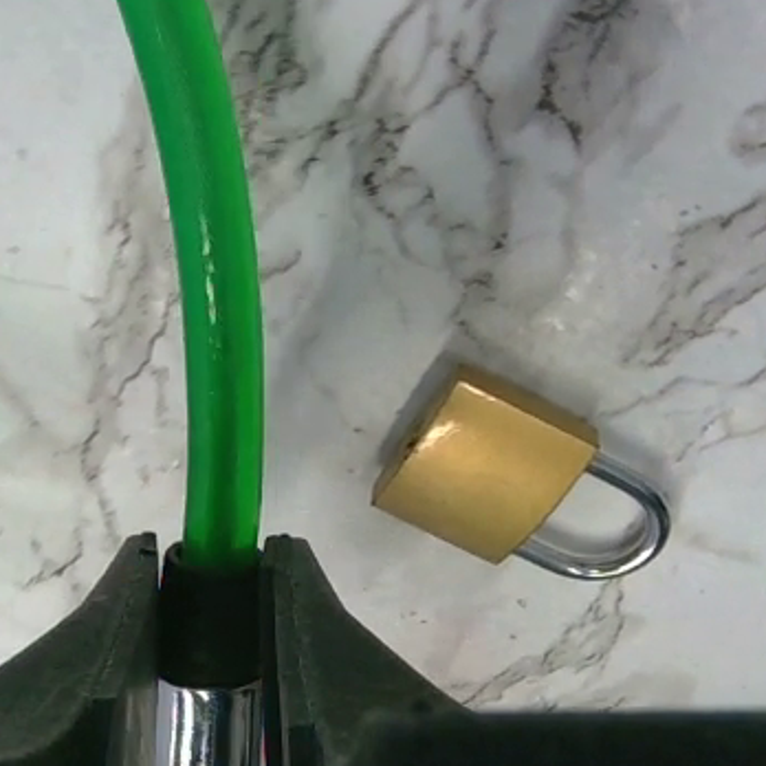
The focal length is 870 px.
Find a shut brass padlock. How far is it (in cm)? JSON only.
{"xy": [485, 463], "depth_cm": 17.0}
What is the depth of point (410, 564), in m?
0.204
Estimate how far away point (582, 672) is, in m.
0.209
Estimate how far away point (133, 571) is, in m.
0.125
